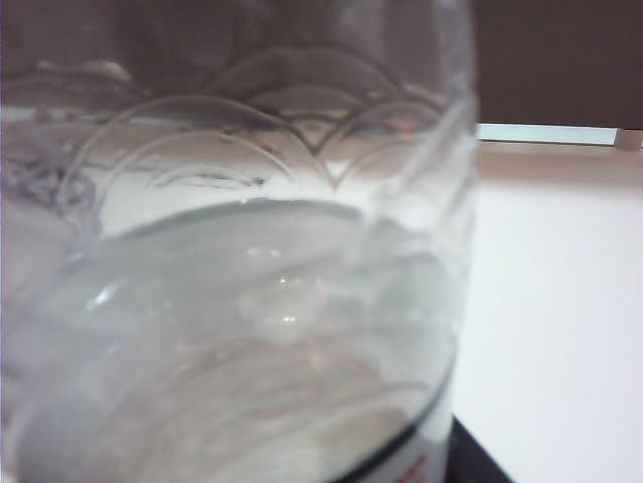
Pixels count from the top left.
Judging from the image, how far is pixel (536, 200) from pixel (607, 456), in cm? 22.3 centimeters
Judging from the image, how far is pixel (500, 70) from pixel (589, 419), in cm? 33.8 centimeters
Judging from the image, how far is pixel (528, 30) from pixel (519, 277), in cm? 25.1 centimeters
